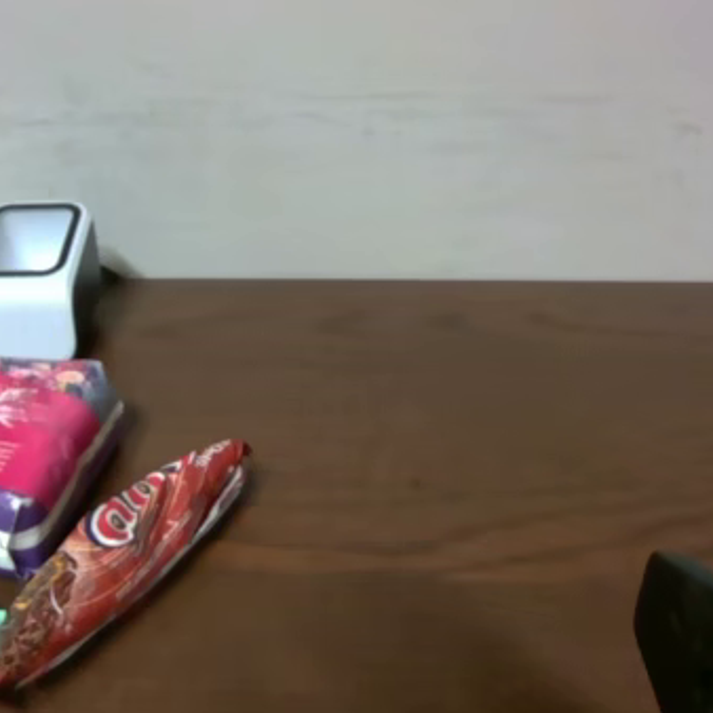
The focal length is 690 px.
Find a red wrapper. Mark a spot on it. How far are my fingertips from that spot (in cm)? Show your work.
Where the fingertips would meet: pixel (277, 628), depth ≈ 9.5 cm
Red wrapper: pixel (138, 534), depth ≈ 30.0 cm
Ahead = object depth - fingertip depth = 30.0 - 9.5 = 20.5 cm
Right of the fingertips ≈ -6.1 cm
Down from the fingertips ≈ 3.4 cm
Straight-line distance = √(ahead² + right² + down²) = √(20.5² + (-6.1)² + 3.4²) = 21.7 cm
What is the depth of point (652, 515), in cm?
34.4
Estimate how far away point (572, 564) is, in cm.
31.9
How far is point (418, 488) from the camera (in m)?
0.367
